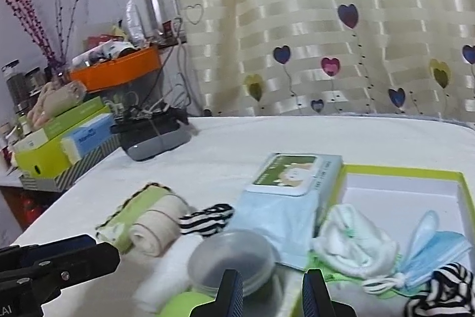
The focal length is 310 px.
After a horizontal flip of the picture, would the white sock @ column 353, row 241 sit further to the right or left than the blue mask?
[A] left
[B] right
[B]
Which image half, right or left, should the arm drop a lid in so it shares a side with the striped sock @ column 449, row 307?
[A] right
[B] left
[A]
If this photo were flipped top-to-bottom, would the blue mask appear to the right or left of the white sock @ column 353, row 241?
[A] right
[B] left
[A]
